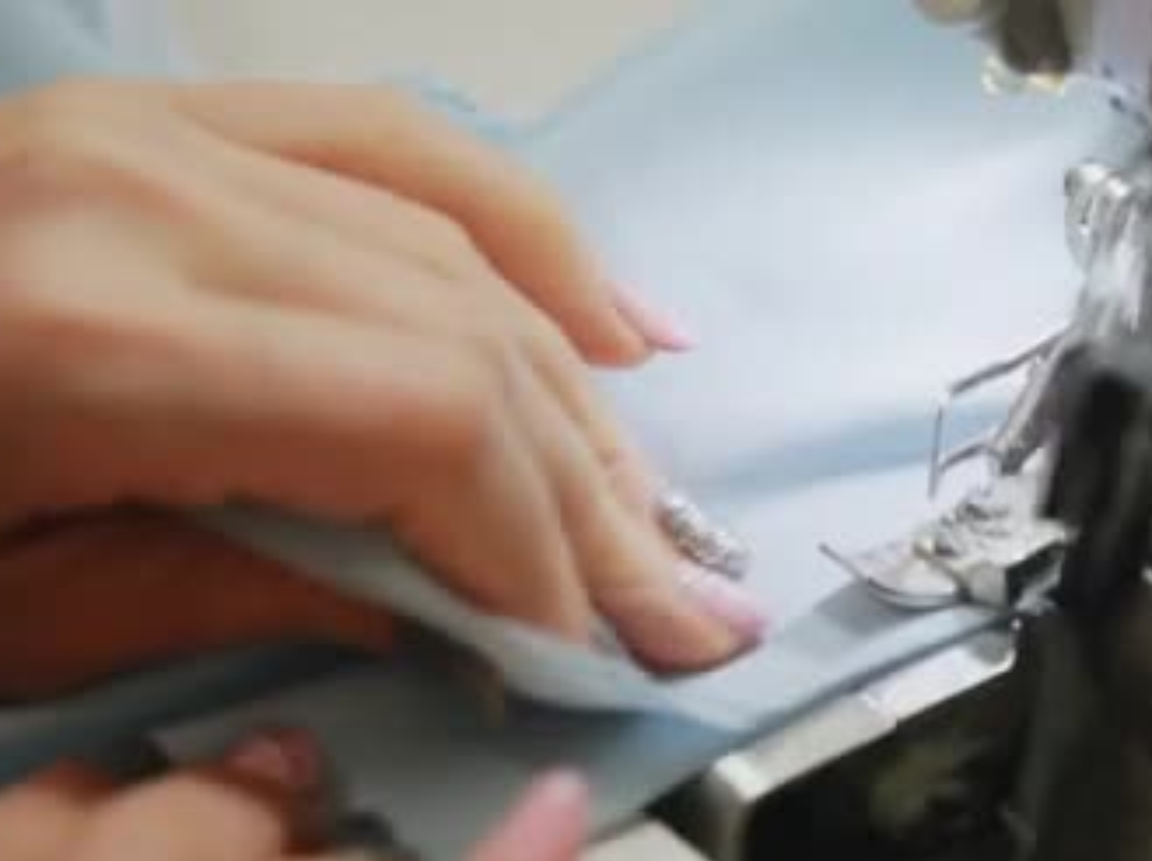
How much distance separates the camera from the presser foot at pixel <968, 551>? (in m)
0.500 m.
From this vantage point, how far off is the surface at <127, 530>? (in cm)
46.3 cm.
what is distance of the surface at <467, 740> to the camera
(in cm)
47.7 cm.
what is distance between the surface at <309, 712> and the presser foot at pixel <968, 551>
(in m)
0.088 m.
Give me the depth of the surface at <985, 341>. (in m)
0.546 m.
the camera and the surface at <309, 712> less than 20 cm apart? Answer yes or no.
No.
